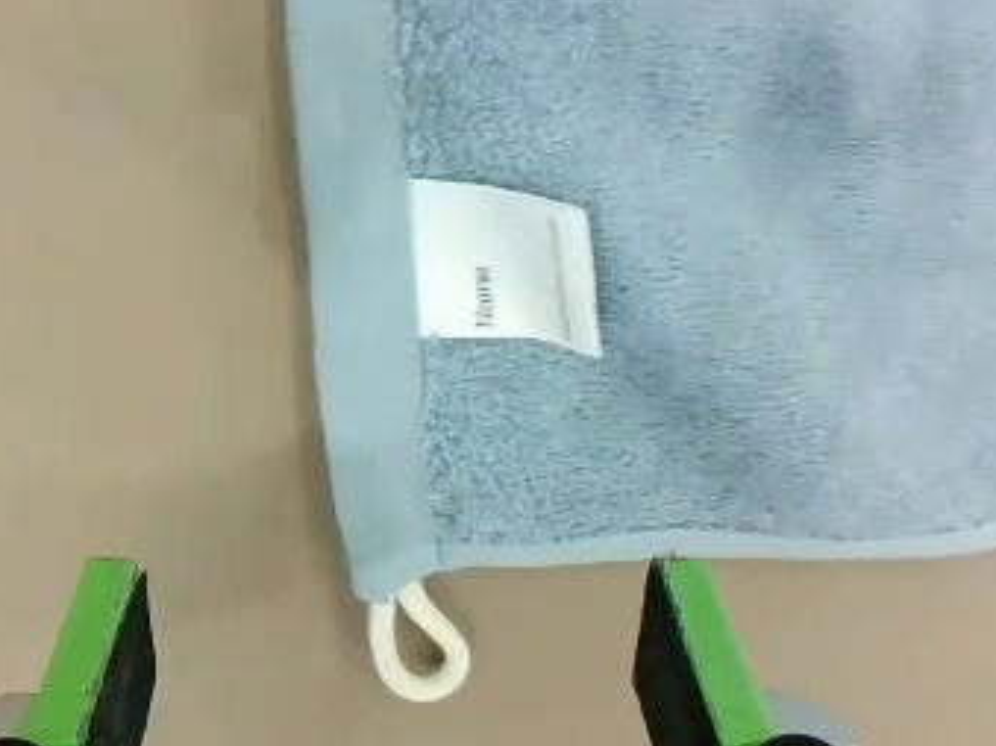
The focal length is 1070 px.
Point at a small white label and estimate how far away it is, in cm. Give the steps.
Location: (506, 256)
Edges: (415, 255), (590, 277)
Span in pixels = sqrt((590 - 415)^2 + (277 - 255)^2) = 176 px
True span ≈ 3.2 cm
Distance from the camera = focal length * true span / span in pixels = 1070 * 3.2 / 176 = 19.5 cm
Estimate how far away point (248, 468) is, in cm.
20.4
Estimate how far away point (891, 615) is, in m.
0.222
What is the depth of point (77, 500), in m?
0.207
